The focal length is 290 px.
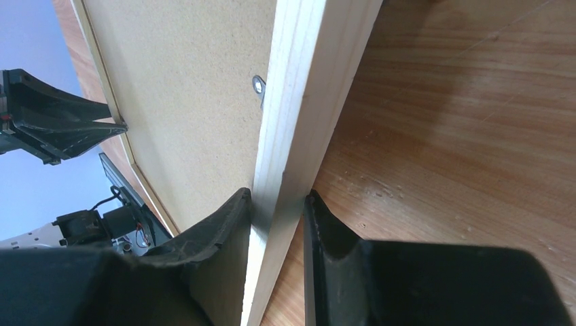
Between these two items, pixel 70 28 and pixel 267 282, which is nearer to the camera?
pixel 267 282

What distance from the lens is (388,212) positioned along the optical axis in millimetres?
148

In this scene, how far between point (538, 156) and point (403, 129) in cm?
4.7

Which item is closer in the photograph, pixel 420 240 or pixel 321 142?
pixel 321 142

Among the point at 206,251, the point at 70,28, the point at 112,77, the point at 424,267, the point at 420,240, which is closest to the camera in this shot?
the point at 424,267

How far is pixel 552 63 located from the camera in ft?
0.280

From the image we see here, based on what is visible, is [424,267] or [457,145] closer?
[424,267]

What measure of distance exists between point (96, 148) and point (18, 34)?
321 millimetres

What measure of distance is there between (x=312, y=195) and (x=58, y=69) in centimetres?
86.6

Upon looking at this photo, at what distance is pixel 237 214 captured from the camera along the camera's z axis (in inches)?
4.37

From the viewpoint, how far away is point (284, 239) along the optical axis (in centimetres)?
15.9

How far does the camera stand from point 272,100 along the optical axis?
4.03 inches

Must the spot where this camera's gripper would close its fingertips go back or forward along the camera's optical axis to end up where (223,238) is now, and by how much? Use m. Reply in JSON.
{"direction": "back", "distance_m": 0.061}

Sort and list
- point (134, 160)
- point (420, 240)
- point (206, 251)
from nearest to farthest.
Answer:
1. point (206, 251)
2. point (420, 240)
3. point (134, 160)

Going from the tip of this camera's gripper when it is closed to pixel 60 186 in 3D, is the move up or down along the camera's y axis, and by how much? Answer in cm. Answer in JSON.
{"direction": "down", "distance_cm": 5.4}

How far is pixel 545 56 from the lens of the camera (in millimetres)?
86

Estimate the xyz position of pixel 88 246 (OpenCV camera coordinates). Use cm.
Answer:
(-39.3, 17.0, 57.7)

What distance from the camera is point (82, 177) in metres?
0.852

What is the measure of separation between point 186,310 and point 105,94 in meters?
0.400

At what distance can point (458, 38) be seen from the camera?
0.101m

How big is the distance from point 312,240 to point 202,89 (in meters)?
0.148

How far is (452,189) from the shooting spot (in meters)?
0.120

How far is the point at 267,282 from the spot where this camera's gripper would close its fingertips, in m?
0.078

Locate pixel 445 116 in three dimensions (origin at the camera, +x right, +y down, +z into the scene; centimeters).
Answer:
(6.2, -1.7, 11.2)

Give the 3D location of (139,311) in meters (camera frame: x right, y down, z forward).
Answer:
(-0.024, 0.024, 0.047)

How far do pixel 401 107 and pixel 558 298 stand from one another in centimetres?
10.4

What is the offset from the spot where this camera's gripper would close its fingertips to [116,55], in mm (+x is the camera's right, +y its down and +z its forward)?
(-180, -135, 170)
